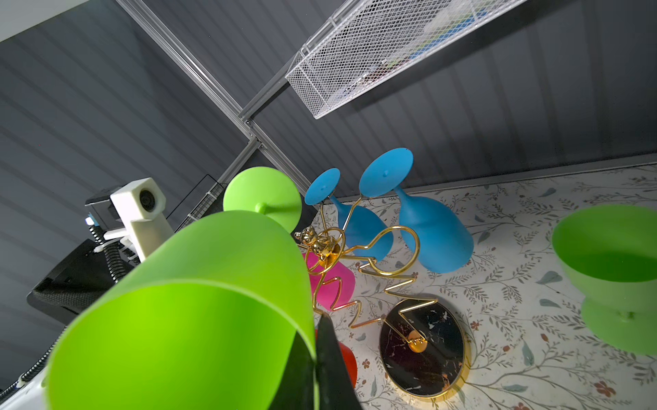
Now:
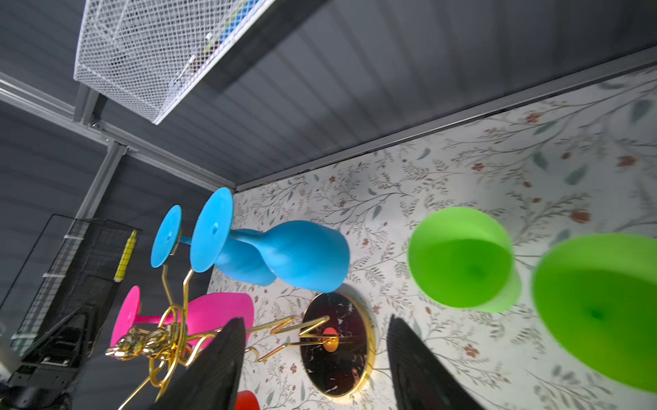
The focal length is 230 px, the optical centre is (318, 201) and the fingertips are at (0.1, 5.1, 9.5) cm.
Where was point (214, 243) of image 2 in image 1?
[384, 183]
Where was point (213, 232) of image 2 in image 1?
[383, 176]
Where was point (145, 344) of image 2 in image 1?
[317, 240]
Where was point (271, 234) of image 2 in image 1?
[417, 200]
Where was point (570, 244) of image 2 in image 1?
out of view
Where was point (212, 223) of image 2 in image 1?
[382, 170]
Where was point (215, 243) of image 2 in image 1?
[388, 180]
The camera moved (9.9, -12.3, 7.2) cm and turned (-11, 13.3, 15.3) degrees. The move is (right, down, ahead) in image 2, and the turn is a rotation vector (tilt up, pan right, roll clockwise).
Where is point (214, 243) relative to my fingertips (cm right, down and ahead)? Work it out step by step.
Same point in image 1: (384, 183)
Lens distortion: small
With the camera's turn undone = (384, 183) rotated by (11, -13.3, -15.3) degrees = (318, 129)
Parallax in y = 129 - 243 = -114 px
Pixels from centre = 129 - 201 = -72 px
Depth = (focal length · move down - pixels from centre · move ahead) / parallax = (230 · (-12.3) - (-72) · 7.2) / (-114) = (-2829 - (-518.4)) / (-114) = -2310.6 / (-114) = 20.3 cm
Right of the camera ≈ -9.1 cm
Down from the camera ≈ 3.5 cm
Offset = (right, down, depth) - fingertips = (-9.1, 3.5, 20.3) - (0.1, 5.1, 9.5) = (-9.2, -1.6, 10.8) cm
Between the fingers? no
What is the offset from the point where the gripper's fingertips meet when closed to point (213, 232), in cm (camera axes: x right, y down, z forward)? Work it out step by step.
Same point in image 1: (383, 176)
Lens distortion: small
With the camera's turn undone = (383, 176) rotated by (11, -13.3, -15.3) degrees = (315, 122)
Parallax in y = 122 - 232 = -110 px
Pixels from centre = 122 - 201 = -79 px
Depth = (focal length · move down - pixels from centre · move ahead) / parallax = (230 · (-12.3) - (-79) · 7.2) / (-110) = (-2829 - (-568.8)) / (-110) = -2260.2 / (-110) = 20.5 cm
Right of the camera ≈ -9.3 cm
Down from the camera ≈ 2.6 cm
Offset = (right, down, depth) - fingertips = (-9.3, 2.6, 20.5) - (0.1, 5.1, 9.5) = (-9.4, -2.5, 11.0) cm
Between the fingers? no
